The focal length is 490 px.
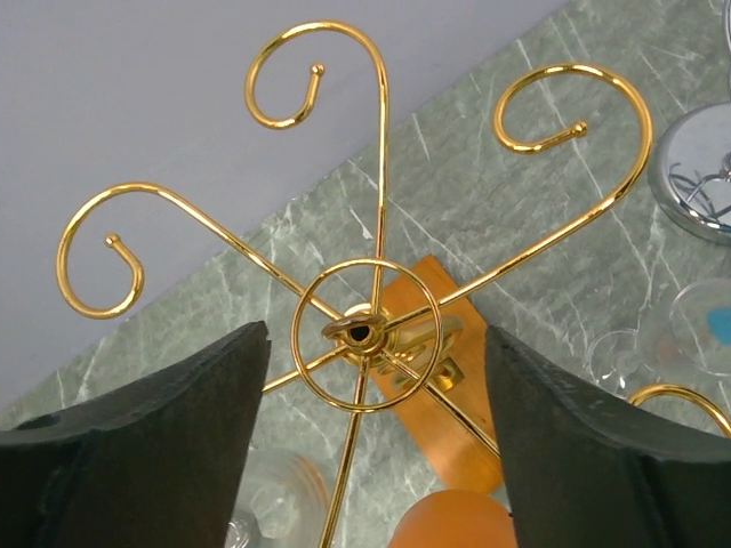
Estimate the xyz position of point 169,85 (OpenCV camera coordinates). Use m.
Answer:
(-0.152, -0.147, 0.392)

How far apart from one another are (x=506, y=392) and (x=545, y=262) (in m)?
0.403

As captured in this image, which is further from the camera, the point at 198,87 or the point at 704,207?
the point at 704,207

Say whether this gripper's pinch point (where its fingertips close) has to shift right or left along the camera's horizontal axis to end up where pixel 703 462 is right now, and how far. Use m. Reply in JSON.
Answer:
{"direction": "right", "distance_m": 0.028}

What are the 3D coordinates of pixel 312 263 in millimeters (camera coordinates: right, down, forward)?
(-57, -12, 549)

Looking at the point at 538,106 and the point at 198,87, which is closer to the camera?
the point at 198,87

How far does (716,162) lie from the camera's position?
1.485 feet

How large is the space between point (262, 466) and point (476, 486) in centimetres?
21.5

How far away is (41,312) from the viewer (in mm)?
515

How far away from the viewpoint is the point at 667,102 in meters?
0.501

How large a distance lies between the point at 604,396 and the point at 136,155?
0.432 m

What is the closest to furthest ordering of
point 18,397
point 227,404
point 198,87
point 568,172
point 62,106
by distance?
1. point 227,404
2. point 62,106
3. point 198,87
4. point 568,172
5. point 18,397

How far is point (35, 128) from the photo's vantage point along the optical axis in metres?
0.364

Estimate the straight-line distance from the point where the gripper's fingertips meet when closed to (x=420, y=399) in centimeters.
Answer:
33.2

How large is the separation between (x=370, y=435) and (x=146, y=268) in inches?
11.74

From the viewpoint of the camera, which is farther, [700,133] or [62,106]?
[700,133]

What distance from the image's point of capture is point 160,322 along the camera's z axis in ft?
1.884

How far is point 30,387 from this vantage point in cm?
59.6

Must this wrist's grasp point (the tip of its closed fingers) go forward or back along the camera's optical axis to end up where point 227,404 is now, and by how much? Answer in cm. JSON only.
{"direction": "back", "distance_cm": 3.5}

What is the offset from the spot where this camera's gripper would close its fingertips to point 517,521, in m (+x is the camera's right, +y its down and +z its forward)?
(0.031, 0.036, -0.044)

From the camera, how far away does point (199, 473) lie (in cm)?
9.9

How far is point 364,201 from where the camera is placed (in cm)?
55.4

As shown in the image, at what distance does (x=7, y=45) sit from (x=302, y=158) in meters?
0.272

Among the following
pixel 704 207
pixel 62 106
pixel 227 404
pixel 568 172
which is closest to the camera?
pixel 227 404

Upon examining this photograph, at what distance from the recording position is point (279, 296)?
54.8 centimetres

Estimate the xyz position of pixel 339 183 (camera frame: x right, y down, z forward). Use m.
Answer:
(-0.028, -0.104, 0.568)

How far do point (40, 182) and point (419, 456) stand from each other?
0.400m
